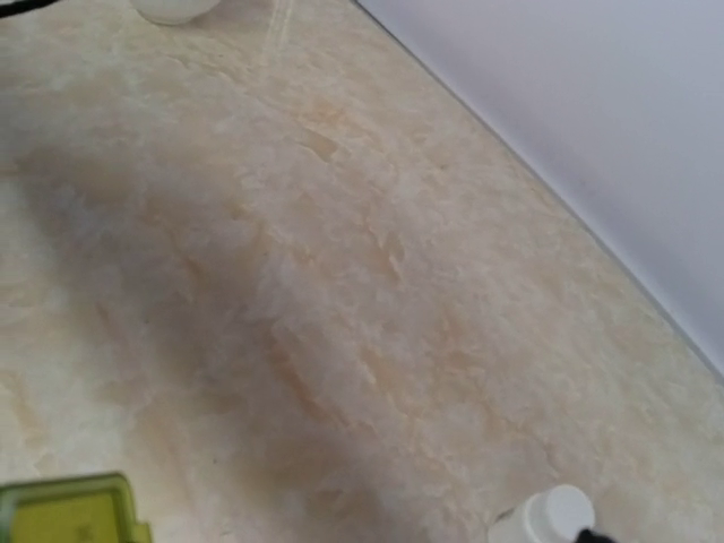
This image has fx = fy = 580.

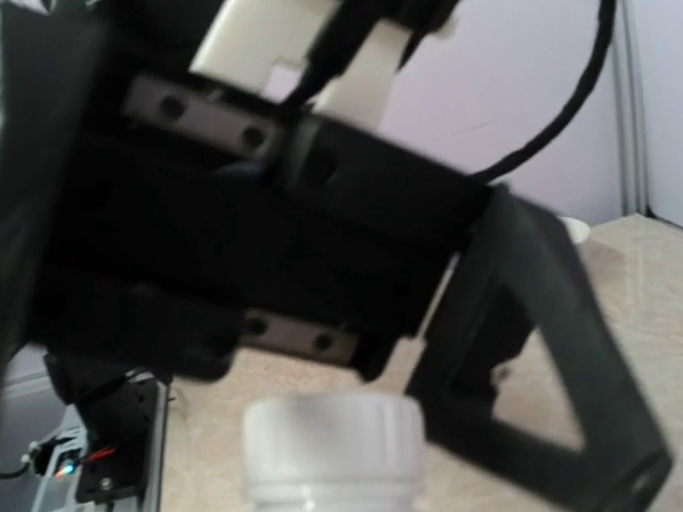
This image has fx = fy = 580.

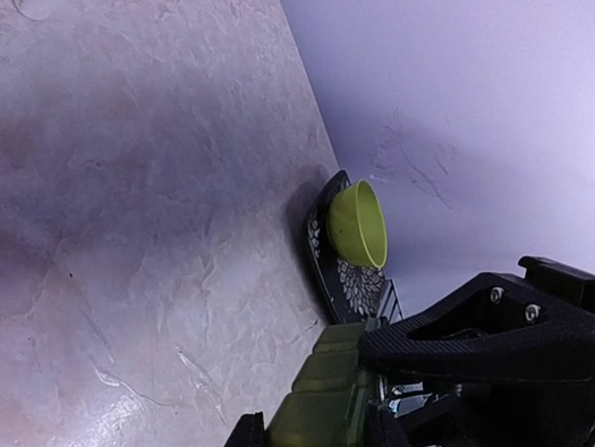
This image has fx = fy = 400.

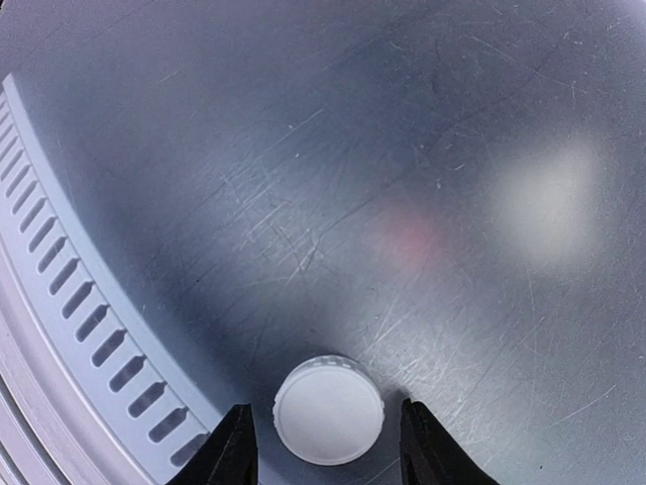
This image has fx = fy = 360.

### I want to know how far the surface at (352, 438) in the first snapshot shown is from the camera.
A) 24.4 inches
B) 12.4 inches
B)

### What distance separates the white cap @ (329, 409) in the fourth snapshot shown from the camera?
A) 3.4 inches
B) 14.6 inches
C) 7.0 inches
A)

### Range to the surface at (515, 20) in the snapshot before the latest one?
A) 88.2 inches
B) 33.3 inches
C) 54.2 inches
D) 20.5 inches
D)

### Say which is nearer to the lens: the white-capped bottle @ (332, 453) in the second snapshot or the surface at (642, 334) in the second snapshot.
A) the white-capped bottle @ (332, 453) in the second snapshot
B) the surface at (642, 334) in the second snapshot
A)

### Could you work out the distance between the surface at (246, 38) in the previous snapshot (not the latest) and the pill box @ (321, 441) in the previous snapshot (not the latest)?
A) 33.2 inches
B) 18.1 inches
B)

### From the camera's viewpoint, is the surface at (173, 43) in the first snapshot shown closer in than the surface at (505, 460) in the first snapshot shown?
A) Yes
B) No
B)

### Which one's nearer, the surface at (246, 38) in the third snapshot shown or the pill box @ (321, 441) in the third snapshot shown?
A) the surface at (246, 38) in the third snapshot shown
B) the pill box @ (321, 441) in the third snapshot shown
B)

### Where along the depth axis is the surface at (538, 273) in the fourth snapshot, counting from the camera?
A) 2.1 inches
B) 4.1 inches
B)

